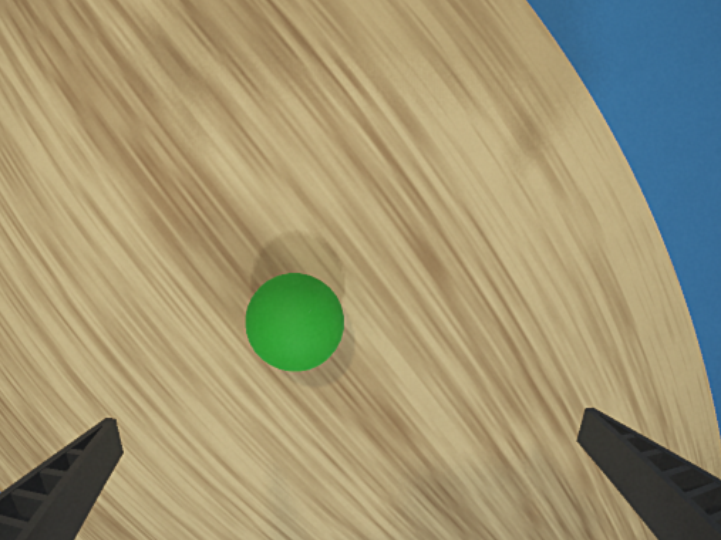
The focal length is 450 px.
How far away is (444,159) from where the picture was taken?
185 millimetres

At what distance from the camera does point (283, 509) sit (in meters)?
0.223

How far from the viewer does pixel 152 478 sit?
0.216 meters

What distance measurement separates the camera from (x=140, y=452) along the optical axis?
212 mm

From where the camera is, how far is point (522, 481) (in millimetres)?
224

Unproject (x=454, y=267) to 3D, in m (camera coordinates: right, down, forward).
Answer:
(0.041, -0.001, 0.195)

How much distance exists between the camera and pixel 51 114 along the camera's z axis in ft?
0.561

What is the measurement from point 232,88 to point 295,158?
0.135 feet

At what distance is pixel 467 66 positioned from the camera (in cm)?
17.6

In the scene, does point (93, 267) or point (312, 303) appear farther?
point (93, 267)

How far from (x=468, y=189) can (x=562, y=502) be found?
197 mm

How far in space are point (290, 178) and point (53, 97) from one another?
0.416 feet

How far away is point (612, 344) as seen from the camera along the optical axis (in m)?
0.208

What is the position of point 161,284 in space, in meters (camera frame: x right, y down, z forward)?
(-0.091, 0.006, 0.192)

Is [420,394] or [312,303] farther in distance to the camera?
[420,394]

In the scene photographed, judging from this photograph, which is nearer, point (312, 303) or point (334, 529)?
point (312, 303)

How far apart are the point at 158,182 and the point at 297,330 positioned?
3.67 inches
